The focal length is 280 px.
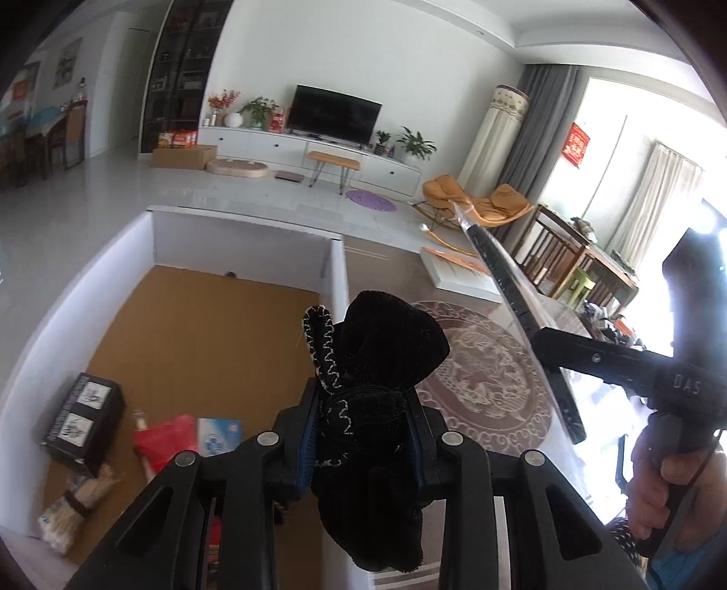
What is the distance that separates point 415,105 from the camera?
7.465 feet

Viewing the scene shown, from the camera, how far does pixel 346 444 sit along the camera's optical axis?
96 mm

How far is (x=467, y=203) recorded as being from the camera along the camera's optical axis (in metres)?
1.849

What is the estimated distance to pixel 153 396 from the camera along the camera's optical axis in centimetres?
24.3

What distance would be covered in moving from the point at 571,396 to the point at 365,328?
0.099m

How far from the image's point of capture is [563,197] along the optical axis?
204.7 centimetres

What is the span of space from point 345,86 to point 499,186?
6.055 feet

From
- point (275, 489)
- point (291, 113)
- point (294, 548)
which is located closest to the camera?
point (275, 489)

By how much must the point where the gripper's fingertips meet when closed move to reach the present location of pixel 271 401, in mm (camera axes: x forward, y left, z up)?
(152, 92, -59)

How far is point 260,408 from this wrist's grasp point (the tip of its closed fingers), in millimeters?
186

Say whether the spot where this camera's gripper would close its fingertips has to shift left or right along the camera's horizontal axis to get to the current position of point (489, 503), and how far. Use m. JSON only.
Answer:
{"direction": "right", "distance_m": 0.033}

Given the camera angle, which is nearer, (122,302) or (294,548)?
(294,548)

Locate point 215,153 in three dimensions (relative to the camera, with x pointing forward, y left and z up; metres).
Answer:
(2.269, 1.459, 1.678)

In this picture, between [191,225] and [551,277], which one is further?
[551,277]

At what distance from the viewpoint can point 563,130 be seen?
162.1 centimetres

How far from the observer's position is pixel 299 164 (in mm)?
2504

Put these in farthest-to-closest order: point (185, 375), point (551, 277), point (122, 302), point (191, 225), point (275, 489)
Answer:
1. point (551, 277)
2. point (191, 225)
3. point (122, 302)
4. point (185, 375)
5. point (275, 489)

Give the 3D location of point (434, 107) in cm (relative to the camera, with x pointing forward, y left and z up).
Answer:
(228.3, -82.5, 221.0)

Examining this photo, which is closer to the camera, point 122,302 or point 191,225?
point 122,302

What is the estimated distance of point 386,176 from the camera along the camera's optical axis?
104.05 inches

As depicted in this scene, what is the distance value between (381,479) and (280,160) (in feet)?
9.794

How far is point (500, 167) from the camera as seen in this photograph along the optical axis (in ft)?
7.754

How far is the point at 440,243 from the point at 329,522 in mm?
2268

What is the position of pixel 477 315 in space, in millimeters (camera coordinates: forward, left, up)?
(570, -263, 0)

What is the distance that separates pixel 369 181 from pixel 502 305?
8.006 feet

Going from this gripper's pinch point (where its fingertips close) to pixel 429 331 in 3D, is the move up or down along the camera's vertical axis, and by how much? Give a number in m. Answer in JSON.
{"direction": "up", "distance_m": 0.028}

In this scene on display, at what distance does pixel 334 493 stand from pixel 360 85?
315.2 centimetres
